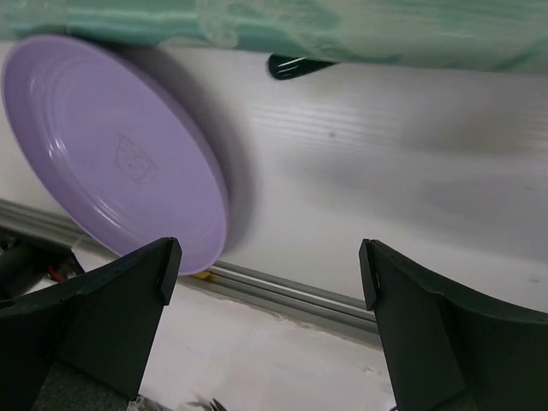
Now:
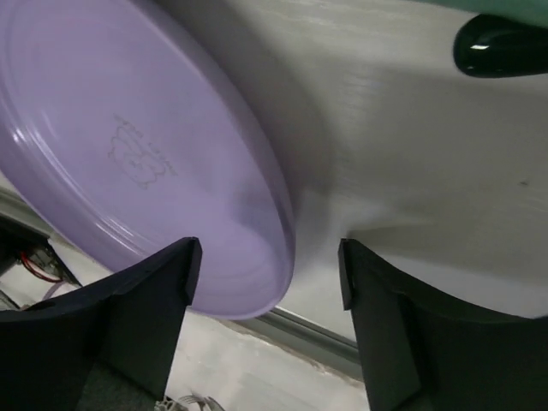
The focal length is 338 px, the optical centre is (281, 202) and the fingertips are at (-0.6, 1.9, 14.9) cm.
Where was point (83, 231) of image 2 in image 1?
[94, 222]
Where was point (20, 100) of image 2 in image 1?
[55, 127]
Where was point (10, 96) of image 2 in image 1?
[49, 125]
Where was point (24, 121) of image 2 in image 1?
[56, 140]
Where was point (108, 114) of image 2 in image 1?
[111, 131]
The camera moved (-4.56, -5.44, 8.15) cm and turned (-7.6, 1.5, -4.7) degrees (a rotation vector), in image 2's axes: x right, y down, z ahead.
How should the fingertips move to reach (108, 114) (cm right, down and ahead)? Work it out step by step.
Same point in image 1: (111, 131)
Lens distortion: small
With the camera's turn undone = (111, 131) rotated by (7.6, -1.5, 4.7) degrees = (101, 66)
Shift in y = 66 - 114 = -48 px
Pixels from centre = 66 - 202 = -136 px
Depth = (focal length * move down - pixels from centre * move ahead) / shift = (338 * (-5.44) - (-136) * 8.15) / (-48) = (-1838.72 - (-1108.4)) / (-48) = -730.32 / (-48) = 15.2 cm
Right of the camera = (x - centre x) * depth / focal length = (108 - 281) * 15.2 / 338 = -7.8 cm
Down from the camera = (y - centre y) * depth / focal length = (114 - 202) * 15.2 / 338 = -4.0 cm
Offset = (right, down, depth) - fingertips = (-7.8, -4.0, 15.2) - (-0.6, 1.9, 14.9) = (-7.2, -5.9, 0.3) cm
Between the fingers? no
